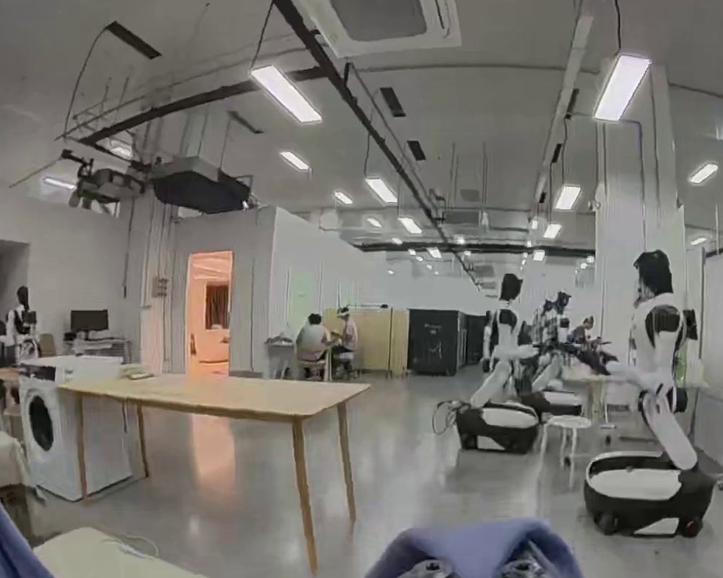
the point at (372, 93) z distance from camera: 712 centimetres
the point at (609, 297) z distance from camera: 480 centimetres
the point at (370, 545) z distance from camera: 181 centimetres
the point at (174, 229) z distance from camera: 799 centimetres
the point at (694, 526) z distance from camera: 138 centimetres
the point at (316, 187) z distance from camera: 916 centimetres
